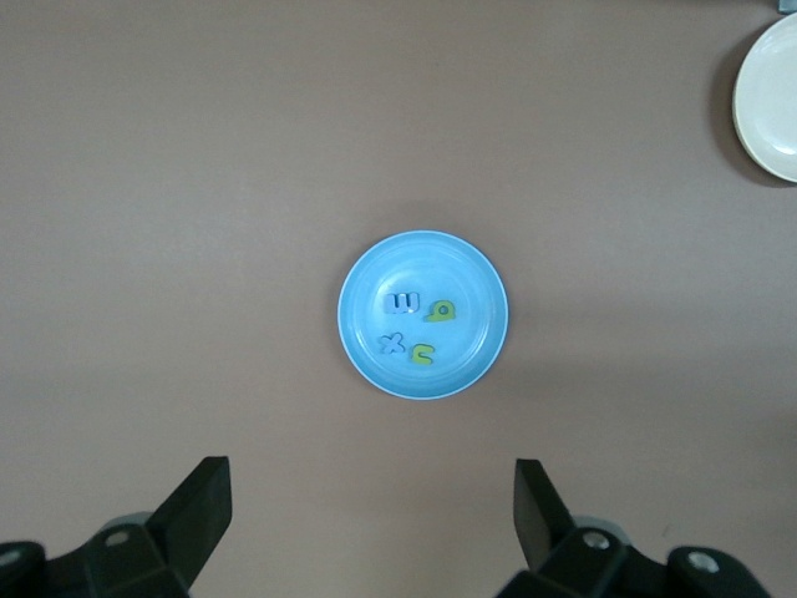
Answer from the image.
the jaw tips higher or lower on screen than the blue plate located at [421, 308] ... lower
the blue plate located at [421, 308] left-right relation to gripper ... right
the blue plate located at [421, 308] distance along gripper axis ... 42.5 cm
